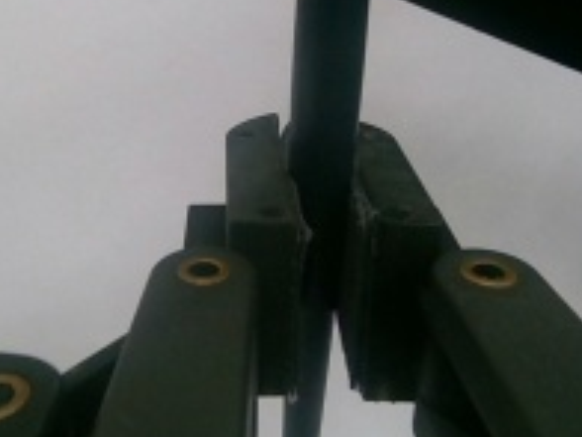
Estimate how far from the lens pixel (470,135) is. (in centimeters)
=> 39.4 cm
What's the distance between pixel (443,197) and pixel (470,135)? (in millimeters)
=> 74 mm
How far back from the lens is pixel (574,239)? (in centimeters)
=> 33.7 cm
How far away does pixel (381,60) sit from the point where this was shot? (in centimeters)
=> 44.3 cm
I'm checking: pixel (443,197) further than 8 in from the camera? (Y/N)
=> Y
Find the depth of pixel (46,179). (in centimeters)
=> 28.1 cm
